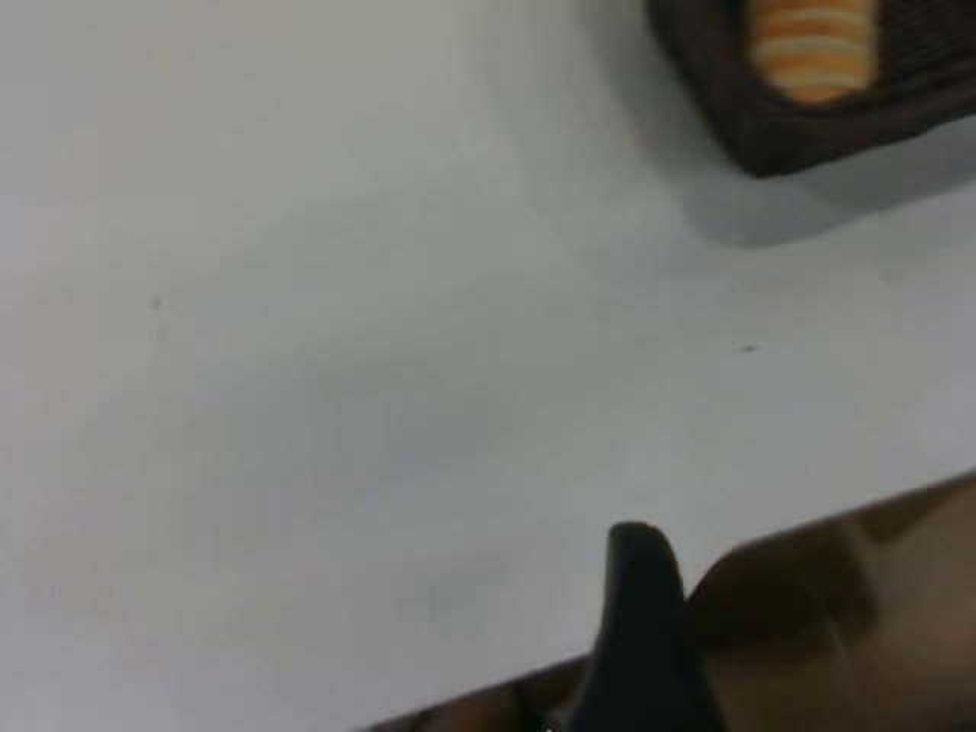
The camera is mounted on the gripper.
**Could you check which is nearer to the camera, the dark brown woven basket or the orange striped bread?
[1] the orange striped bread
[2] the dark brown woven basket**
2

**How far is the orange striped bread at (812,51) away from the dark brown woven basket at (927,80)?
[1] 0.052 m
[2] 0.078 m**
2

